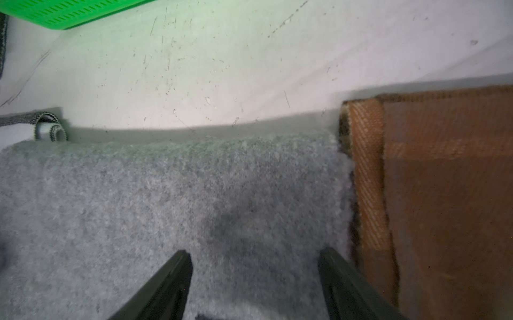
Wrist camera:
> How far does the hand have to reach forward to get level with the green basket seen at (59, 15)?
That'd be 6.4 in.
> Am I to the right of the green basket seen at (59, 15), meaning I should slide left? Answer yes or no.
Yes
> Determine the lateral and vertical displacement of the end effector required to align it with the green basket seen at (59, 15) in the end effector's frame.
Move 7.9 in left and 5.1 in up.
